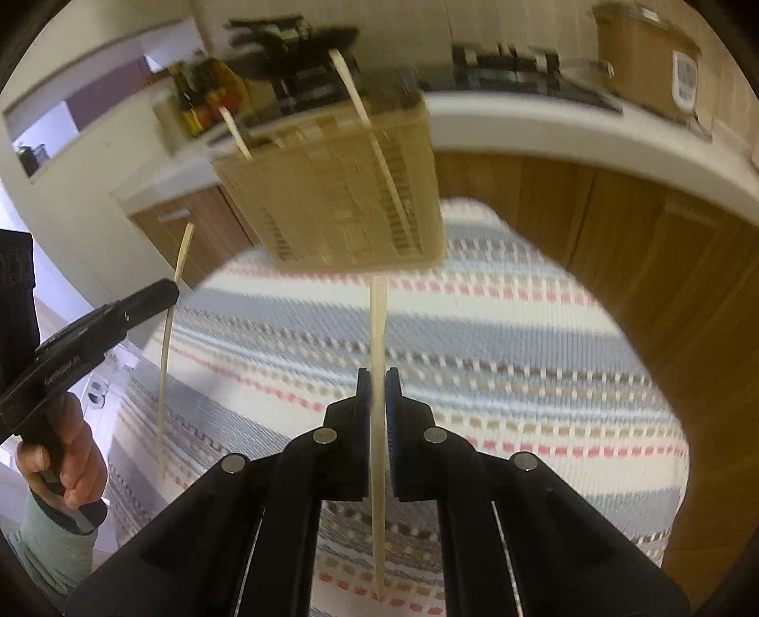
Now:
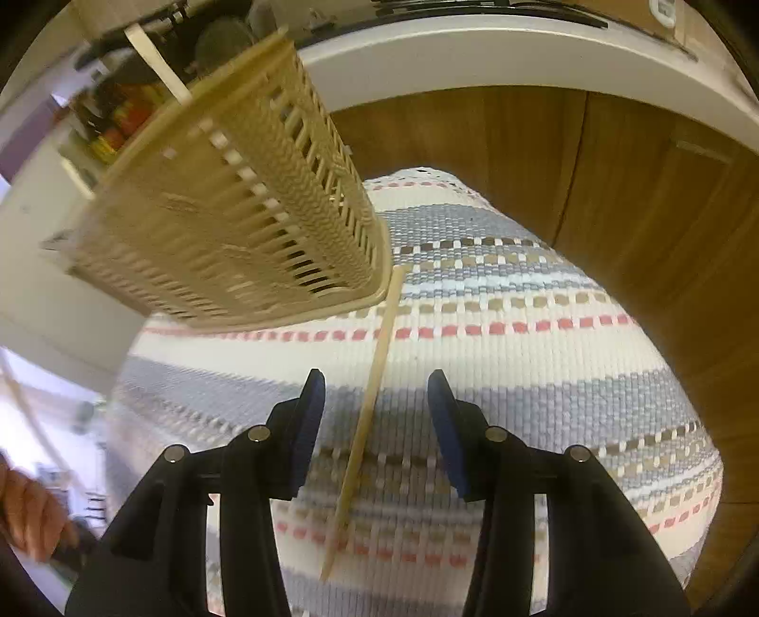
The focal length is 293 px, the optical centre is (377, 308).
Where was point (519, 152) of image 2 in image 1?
[541, 202]
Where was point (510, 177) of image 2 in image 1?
[532, 221]
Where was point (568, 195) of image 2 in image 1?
[575, 243]
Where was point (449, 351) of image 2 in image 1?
[477, 301]
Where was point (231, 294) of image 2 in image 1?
[342, 237]
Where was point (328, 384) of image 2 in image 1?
[393, 310]
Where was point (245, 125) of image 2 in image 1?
[411, 140]
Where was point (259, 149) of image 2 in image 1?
[412, 153]
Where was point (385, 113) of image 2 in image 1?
[454, 157]
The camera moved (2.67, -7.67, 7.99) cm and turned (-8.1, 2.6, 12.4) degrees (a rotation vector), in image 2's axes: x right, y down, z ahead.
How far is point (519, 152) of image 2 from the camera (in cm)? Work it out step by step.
Match in image 1: (541, 202)
Lens distortion: too large to triangulate
Depth by eye: about 23.2 cm
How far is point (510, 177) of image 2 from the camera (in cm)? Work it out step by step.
Match in image 1: (532, 221)
Lens distortion: too large to triangulate
Depth by eye: about 26.2 cm
